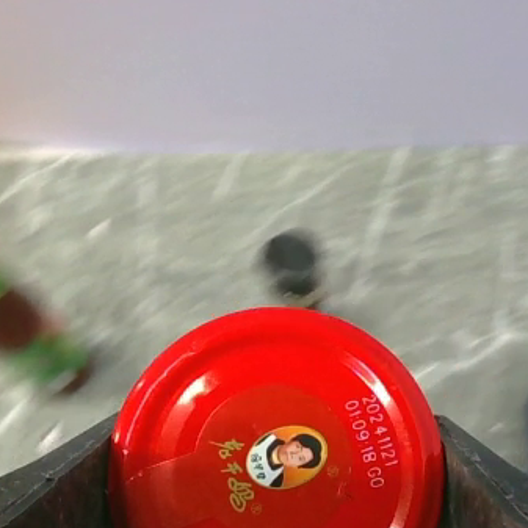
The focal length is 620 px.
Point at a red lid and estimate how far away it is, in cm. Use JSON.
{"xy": [278, 475], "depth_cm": 11.6}
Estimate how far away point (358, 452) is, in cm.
11.8
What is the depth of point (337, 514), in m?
0.12
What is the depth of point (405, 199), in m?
0.54
